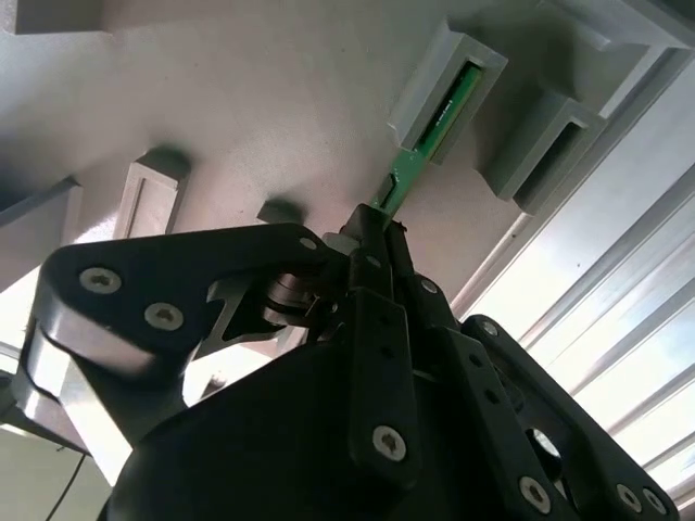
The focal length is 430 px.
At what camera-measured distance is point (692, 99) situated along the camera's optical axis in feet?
0.482

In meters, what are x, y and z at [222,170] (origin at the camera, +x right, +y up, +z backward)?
(-0.047, 0.032, -0.162)

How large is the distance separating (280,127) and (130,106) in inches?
2.12

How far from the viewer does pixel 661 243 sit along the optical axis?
0.174m

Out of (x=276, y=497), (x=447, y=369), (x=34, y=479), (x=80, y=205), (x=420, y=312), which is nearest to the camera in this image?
(x=276, y=497)

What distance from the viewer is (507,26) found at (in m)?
0.133

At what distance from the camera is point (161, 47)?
0.141 m

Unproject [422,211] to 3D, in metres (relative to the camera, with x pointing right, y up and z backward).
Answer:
(0.030, 0.018, -0.166)

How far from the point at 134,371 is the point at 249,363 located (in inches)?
6.21

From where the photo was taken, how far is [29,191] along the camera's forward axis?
0.560ft

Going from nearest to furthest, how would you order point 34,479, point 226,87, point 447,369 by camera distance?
point 447,369
point 226,87
point 34,479

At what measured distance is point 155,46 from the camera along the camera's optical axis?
141 mm

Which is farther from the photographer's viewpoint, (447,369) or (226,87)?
(226,87)

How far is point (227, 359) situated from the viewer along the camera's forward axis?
0.731 feet

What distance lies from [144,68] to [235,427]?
5.15 inches

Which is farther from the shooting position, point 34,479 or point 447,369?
point 34,479

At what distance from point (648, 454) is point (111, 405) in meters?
0.282

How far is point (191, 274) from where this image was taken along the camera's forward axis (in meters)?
0.087

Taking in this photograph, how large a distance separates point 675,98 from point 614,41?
0.120 ft

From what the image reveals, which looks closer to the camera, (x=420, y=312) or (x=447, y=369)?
(x=447, y=369)

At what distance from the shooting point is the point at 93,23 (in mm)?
134

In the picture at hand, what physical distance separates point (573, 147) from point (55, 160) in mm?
182

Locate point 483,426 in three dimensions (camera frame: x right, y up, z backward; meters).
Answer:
(0.025, -0.030, -0.077)
